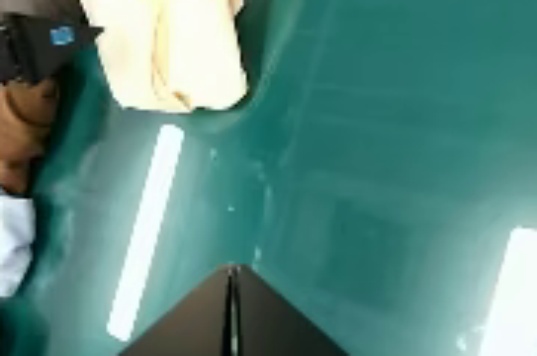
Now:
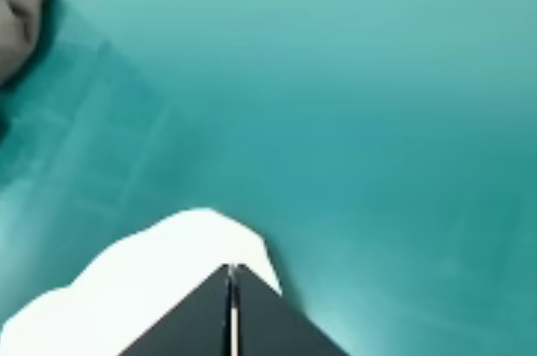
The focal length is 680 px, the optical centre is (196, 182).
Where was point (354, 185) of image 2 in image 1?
[451, 94]
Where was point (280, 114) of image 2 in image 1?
[352, 13]
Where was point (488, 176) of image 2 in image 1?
out of view
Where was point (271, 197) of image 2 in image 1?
[350, 124]
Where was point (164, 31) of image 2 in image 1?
out of view
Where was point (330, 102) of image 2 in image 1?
out of view
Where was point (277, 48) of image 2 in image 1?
out of view
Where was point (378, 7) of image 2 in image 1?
out of view
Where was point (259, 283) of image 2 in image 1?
on the gripper
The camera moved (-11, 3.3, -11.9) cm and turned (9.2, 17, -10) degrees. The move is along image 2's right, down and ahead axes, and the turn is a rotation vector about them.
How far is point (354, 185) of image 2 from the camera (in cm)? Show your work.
In image 1: (451, 94)
Lens distortion: small
Corrected for the turn = (451, 94) rotated by (-9.2, -17, 10) degrees = (240, 232)
Parallax in x = 240 - 354 = -114 px
Pixels from centre = 240 - 196 = 44 px
Depth = (focal length × move right - pixels from centre × move ahead) / parallax = (680 × (-11) - 44 × (-11.9)) / (-114) = (-7480 - (-523.6)) / (-114) = -6956.4 / (-114) = 61.0 cm
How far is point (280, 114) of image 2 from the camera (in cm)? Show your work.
In image 1: (352, 13)
Lens distortion: small
Corrected for the turn = (352, 13) rotated by (-9.2, -17, 10) degrees = (163, 139)
Parallax in x = 163 - 280 = -117 px
Pixels from centre = 163 - 196 = -33 px
Depth = (focal length × move right - pixels from centre × move ahead) / parallax = (680 × (-11) - (-33) × (-11.9)) / (-117) = (-7480 - 392.7) / (-117) = -7872.7 / (-117) = 67.3 cm
